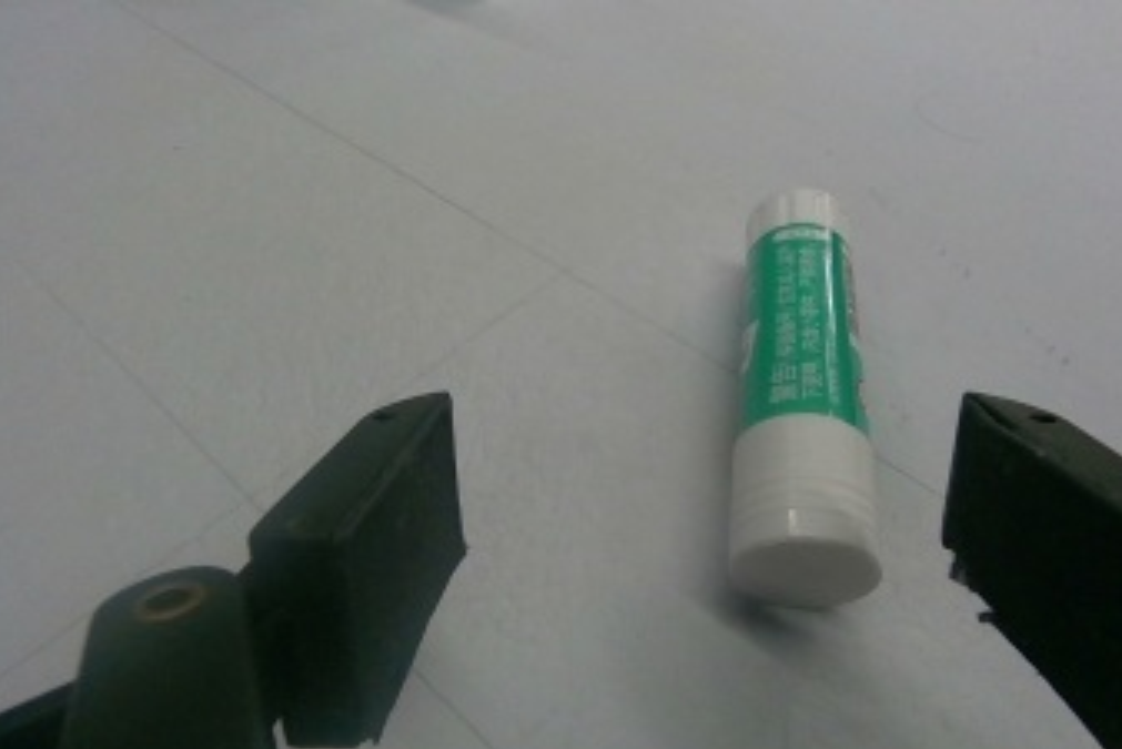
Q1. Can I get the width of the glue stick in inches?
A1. 0.9in

